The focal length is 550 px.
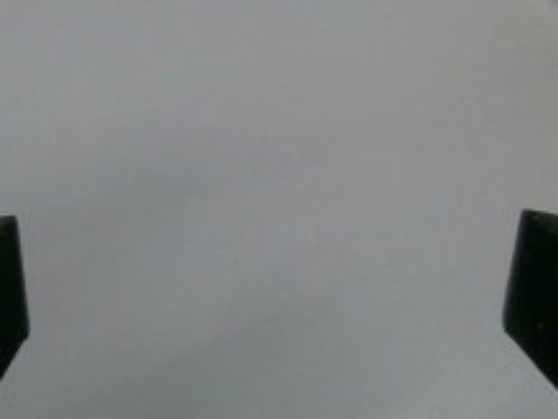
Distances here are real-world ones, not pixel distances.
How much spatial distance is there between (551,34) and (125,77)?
0.24m

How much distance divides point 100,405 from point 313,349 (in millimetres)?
64

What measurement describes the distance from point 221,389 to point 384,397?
47 mm

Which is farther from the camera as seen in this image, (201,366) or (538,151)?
(538,151)

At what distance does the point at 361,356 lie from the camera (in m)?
0.17

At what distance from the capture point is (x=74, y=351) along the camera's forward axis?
0.15 meters

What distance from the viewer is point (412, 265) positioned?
19.7 cm

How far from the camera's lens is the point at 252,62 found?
256 millimetres

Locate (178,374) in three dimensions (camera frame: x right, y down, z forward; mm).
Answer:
(-29, 47, 154)

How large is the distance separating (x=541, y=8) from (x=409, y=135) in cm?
16.4

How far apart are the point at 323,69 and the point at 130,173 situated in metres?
0.11

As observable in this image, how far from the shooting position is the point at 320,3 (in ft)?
0.99

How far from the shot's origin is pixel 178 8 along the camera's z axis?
0.900 feet

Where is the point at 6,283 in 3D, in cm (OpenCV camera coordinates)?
(-4.5, 1.2, 8.5)

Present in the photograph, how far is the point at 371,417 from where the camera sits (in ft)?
0.52

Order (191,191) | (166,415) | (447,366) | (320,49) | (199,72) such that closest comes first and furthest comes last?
(166,415)
(447,366)
(191,191)
(199,72)
(320,49)

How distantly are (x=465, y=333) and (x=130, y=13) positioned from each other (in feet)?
0.67

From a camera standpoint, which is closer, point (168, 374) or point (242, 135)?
point (168, 374)

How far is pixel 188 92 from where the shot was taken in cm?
23.4

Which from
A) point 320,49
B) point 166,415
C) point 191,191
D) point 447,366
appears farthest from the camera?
point 320,49

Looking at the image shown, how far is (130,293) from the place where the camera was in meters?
0.17

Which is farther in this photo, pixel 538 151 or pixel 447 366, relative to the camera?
pixel 538 151

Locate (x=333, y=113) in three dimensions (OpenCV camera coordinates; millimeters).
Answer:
(23, -42, 243)
